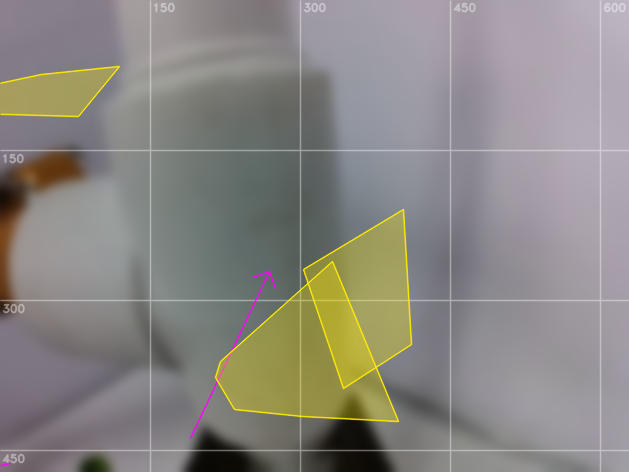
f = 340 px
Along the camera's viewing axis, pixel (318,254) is 5.7 centimetres out.
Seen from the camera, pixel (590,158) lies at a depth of 24.6 centimetres.
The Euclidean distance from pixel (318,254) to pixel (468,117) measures 34.6 centimetres.
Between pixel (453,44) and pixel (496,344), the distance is 37.6 centimetres.
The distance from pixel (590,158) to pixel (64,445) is 86.5 centimetres.
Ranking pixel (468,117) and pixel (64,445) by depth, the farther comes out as pixel (64,445).
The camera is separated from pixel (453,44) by 30.1 centimetres.
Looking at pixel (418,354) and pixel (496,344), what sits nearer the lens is pixel (496,344).
